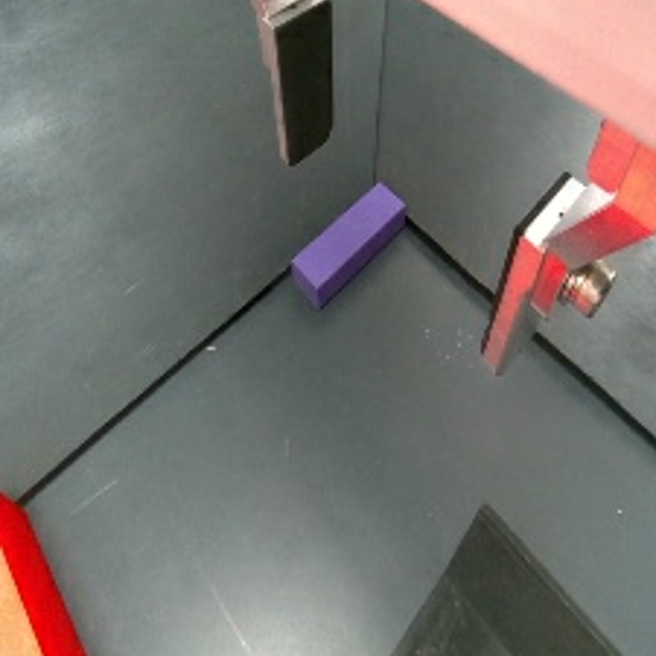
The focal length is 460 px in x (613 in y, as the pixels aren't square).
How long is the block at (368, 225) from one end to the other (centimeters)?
10.2
